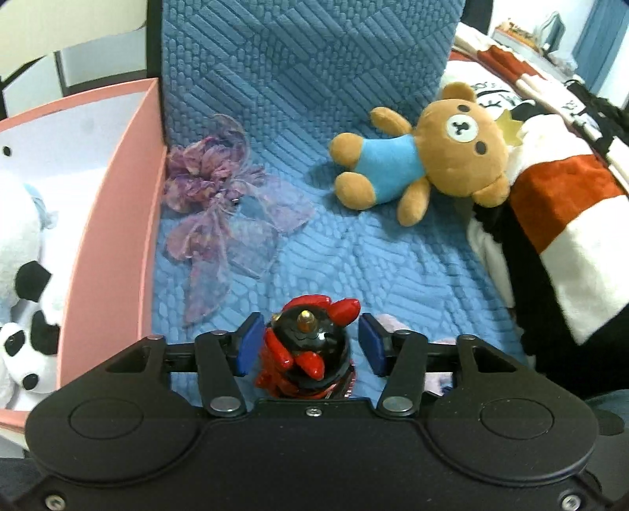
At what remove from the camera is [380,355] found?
0.333ft

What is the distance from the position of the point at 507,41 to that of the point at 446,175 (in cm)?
225.0

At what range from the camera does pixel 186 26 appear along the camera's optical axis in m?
0.22

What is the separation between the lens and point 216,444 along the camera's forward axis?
4.6 centimetres

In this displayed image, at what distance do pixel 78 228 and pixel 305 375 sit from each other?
0.30 metres

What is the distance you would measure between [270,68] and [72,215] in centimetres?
29.4

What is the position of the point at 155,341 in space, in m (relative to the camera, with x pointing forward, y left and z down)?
(0.087, 0.054, 0.032)

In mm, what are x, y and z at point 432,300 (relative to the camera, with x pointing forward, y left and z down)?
(281, -123, 55)

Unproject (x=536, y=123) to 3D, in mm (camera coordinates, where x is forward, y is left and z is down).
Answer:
(264, -281, -155)

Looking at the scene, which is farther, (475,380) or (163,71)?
(163,71)

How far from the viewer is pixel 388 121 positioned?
0.32 m

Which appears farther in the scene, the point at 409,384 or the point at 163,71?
the point at 163,71

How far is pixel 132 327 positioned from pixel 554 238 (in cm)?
38.4

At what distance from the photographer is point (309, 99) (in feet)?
1.11

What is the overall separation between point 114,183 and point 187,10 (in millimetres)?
208

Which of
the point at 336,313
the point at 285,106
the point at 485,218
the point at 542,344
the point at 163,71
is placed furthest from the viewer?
the point at 285,106

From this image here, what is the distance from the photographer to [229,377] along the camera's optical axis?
0.07 metres

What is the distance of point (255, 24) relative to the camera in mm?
246

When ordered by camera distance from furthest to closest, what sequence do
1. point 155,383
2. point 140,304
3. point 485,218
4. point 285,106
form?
point 285,106 → point 485,218 → point 140,304 → point 155,383

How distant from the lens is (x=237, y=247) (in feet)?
0.88

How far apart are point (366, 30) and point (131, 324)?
374 millimetres

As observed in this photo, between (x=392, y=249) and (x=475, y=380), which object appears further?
(x=392, y=249)

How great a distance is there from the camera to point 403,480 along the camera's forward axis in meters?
0.04
